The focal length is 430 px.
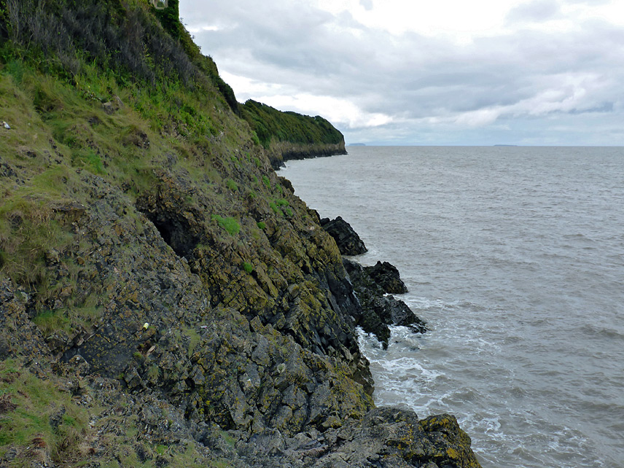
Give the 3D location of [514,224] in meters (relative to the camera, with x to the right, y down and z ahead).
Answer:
(18.19, -0.83, 38.60)

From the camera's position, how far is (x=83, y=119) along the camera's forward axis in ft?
38.0

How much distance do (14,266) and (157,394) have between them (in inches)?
128

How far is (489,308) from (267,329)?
1396cm

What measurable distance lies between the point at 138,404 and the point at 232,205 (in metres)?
7.81

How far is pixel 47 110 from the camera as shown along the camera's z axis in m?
11.3

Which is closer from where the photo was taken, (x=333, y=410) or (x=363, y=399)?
(x=333, y=410)

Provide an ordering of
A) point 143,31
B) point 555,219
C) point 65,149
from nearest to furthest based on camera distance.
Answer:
point 65,149, point 143,31, point 555,219

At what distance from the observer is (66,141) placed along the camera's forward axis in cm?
1068

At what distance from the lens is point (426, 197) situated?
180 feet

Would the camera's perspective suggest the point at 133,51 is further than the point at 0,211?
Yes

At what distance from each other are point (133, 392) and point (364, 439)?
4.24m

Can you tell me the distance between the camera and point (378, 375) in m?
14.8

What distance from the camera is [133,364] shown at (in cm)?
752

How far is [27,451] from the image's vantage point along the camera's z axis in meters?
4.92

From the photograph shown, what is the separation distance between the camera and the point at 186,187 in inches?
478

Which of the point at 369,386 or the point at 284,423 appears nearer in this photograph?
the point at 284,423

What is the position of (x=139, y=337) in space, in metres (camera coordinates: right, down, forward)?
(-3.25, 1.96, 7.88)

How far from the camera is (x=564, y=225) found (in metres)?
38.0

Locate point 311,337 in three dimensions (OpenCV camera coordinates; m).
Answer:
(-0.01, 3.06, 12.33)

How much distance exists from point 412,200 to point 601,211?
19.8 m

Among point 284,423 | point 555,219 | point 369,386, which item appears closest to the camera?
point 284,423

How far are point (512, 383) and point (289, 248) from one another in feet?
29.5
